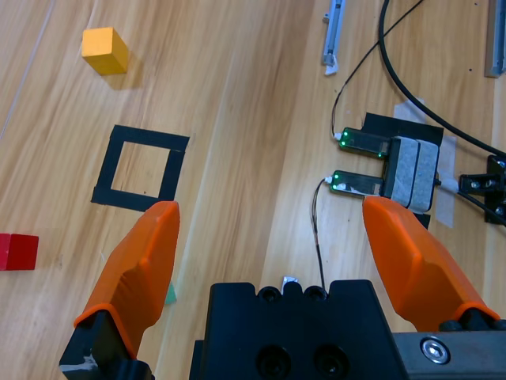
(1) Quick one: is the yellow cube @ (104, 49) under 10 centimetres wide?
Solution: Yes
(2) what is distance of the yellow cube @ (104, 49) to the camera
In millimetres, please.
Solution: Its depth is about 375 millimetres.
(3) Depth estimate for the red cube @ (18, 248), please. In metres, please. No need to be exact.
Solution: Maybe 0.35 metres.
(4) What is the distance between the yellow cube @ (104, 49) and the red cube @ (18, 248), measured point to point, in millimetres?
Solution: Roughly 253 millimetres.
